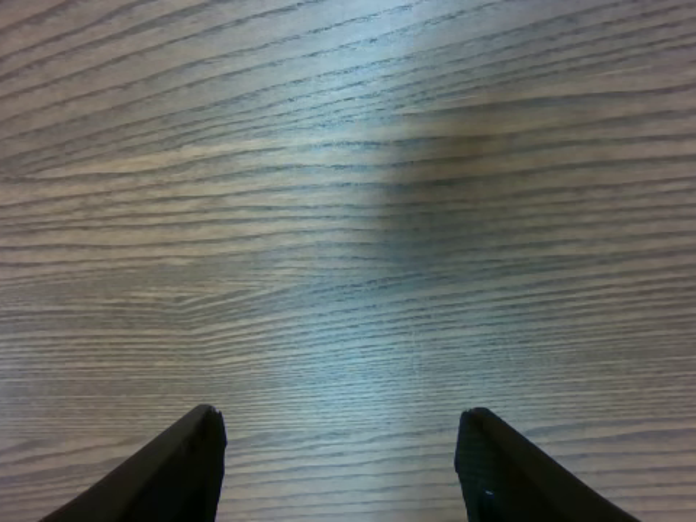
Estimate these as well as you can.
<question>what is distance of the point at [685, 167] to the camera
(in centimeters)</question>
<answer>Estimated at 18.3 cm.</answer>
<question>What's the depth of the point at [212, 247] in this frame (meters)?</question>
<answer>I'd say 0.225 m.</answer>
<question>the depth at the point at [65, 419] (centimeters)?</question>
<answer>The point at [65, 419] sits about 28.6 cm away.</answer>
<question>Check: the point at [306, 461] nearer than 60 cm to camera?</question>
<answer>Yep.</answer>
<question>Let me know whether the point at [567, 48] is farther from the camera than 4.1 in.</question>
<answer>Yep.</answer>
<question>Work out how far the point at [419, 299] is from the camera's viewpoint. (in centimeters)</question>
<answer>It's 22.1 cm away.</answer>
